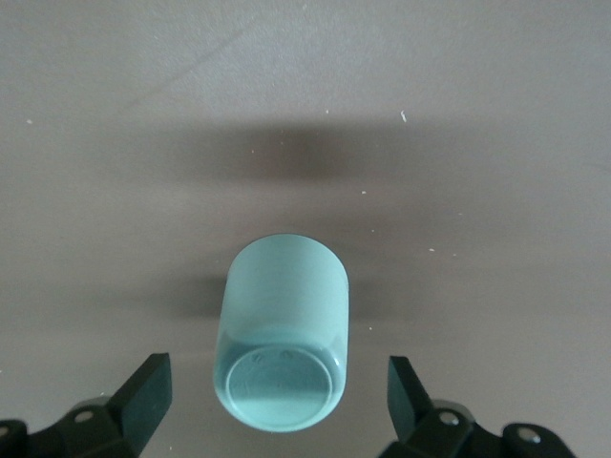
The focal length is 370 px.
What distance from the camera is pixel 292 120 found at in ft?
0.637

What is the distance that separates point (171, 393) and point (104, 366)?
0.129 meters

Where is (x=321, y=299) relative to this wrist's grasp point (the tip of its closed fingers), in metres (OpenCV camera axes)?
(0.017, -0.027, 0.015)

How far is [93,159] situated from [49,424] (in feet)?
0.669

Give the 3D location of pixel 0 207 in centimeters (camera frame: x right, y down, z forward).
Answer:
(-17.6, -1.3, 21.0)

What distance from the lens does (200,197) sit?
20.8 centimetres

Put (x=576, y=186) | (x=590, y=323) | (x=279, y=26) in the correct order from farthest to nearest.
(x=590, y=323) → (x=576, y=186) → (x=279, y=26)

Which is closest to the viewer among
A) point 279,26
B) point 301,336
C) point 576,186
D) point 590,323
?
point 301,336

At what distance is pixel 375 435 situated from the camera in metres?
0.273

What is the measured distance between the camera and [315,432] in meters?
0.271

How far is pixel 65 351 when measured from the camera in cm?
24.4

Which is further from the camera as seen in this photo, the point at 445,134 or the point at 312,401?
the point at 445,134

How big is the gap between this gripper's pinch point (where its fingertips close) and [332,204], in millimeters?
91

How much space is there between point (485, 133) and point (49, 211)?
0.813 ft

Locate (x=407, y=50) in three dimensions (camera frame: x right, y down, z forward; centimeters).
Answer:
(4.9, -9.0, 18.3)

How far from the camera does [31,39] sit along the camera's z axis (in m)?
0.180

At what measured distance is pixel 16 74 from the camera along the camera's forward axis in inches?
7.31

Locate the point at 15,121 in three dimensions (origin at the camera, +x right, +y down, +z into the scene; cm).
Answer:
(-15.4, -5.8, 19.3)

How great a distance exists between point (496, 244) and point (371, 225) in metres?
0.077

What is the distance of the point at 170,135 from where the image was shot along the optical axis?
19.6 cm

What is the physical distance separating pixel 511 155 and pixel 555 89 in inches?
1.49

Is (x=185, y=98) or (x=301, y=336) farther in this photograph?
(x=185, y=98)

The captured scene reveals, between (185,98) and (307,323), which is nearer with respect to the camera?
(307,323)

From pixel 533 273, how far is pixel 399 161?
0.369 feet

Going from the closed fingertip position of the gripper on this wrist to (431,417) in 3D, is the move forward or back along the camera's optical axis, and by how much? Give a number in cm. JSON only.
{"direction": "back", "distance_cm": 5.8}

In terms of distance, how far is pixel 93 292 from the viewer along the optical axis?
0.752 ft

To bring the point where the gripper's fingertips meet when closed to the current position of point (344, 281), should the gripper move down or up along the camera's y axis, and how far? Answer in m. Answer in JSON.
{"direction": "up", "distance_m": 0.030}
